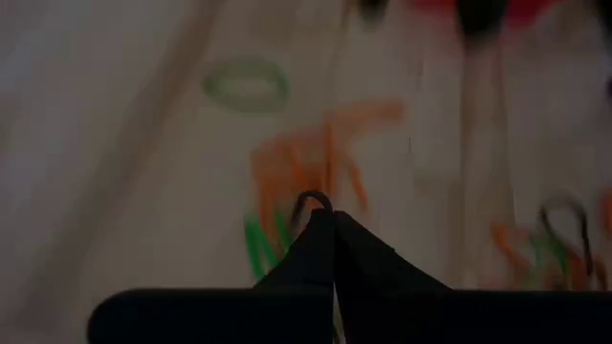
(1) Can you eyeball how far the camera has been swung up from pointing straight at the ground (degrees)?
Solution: 27°.
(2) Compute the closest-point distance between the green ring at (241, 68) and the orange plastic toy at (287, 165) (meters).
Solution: 0.024 metres.
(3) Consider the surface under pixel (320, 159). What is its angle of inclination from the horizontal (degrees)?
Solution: 2°.
